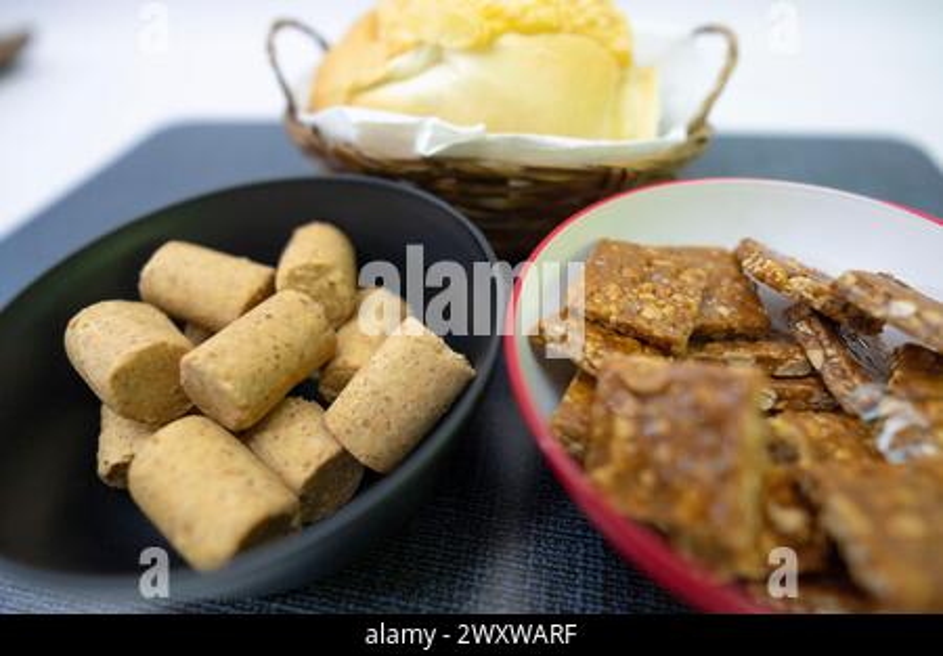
In this picture, how far from the camera is the wicker basket (mm)?
317 mm
